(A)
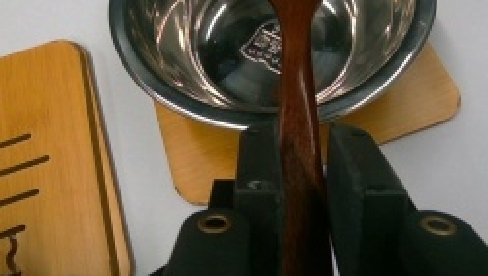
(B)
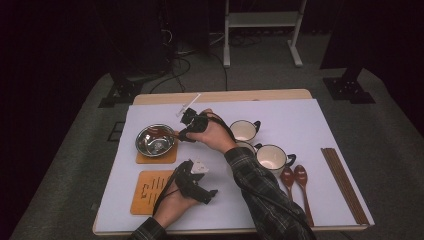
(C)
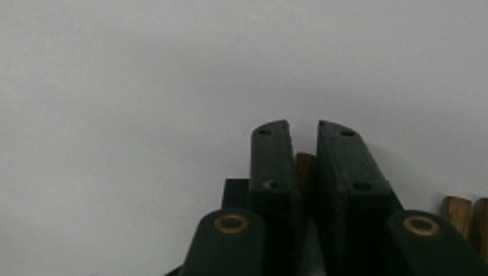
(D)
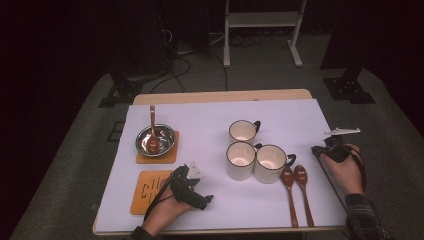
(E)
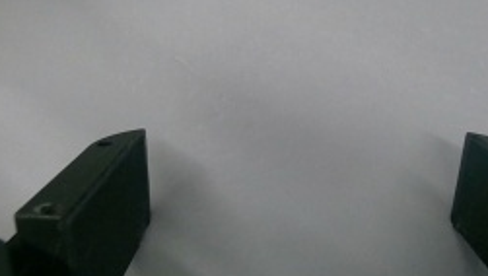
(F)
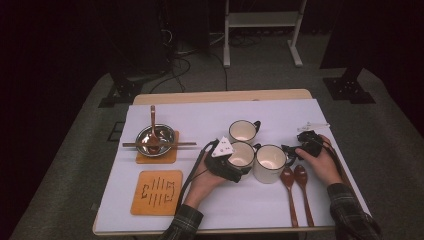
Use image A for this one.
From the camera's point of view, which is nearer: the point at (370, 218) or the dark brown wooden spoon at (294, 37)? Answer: the point at (370, 218)
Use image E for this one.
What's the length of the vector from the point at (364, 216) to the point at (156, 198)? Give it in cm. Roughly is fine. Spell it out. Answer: five centimetres
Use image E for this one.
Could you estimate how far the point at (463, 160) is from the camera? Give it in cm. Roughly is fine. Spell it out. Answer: eight centimetres
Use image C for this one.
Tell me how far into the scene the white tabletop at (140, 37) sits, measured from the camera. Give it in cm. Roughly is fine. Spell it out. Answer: fourteen centimetres
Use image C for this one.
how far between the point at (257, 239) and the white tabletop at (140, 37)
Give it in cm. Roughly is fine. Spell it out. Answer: nine centimetres
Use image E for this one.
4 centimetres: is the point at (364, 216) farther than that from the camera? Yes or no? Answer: yes
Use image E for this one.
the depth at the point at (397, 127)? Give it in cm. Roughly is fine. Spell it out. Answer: eleven centimetres
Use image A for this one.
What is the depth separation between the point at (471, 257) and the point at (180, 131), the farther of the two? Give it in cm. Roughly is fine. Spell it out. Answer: fifteen centimetres
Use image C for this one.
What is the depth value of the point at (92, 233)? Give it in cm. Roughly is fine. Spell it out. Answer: eleven centimetres
